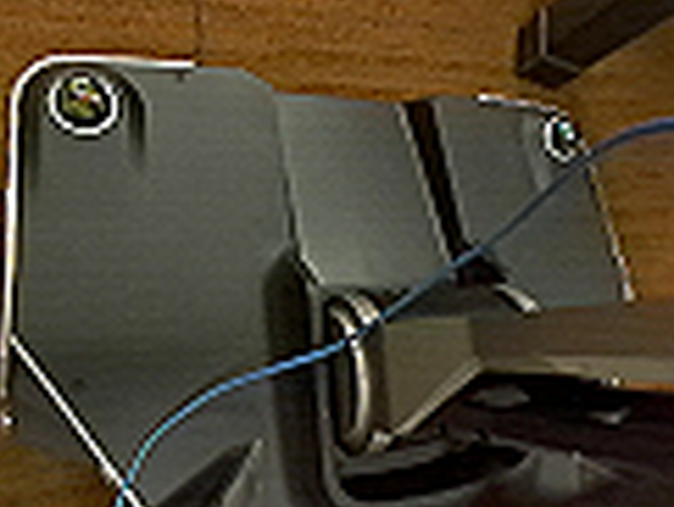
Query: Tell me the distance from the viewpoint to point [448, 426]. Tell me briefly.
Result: Depth: 31.8 centimeters.
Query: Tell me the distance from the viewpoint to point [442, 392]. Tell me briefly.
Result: Depth: 31.0 centimeters.
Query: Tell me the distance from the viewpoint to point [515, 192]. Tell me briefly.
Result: Depth: 58.5 centimeters.
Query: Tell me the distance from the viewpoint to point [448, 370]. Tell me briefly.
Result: Depth: 30.2 centimeters.
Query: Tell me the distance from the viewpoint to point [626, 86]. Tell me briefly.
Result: Depth: 108.1 centimeters.
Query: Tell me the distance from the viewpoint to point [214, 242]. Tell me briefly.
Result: Depth: 42.7 centimeters.
